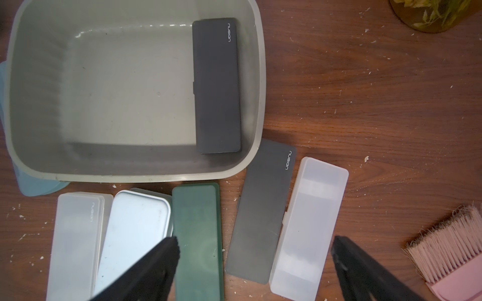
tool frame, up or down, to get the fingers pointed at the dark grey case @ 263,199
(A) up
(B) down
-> (B) down
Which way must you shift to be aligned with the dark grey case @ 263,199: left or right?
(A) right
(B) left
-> (A) right
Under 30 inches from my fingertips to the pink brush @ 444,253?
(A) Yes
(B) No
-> (A) Yes
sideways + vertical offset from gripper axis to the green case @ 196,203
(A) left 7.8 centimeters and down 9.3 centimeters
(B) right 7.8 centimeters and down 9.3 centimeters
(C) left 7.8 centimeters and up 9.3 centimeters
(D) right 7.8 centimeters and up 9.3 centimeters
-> (A) left 7.8 centimeters and down 9.3 centimeters
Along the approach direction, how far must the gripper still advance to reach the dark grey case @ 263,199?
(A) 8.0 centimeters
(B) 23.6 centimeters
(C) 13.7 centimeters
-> (C) 13.7 centimeters
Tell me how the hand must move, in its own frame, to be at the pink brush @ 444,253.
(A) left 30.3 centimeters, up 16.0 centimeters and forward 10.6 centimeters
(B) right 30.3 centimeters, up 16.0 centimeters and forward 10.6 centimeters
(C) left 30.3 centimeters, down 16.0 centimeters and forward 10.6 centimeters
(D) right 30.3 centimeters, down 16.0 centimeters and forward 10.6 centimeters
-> (D) right 30.3 centimeters, down 16.0 centimeters and forward 10.6 centimeters
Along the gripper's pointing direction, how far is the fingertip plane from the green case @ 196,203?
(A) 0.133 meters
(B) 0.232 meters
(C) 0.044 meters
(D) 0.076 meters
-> (A) 0.133 meters
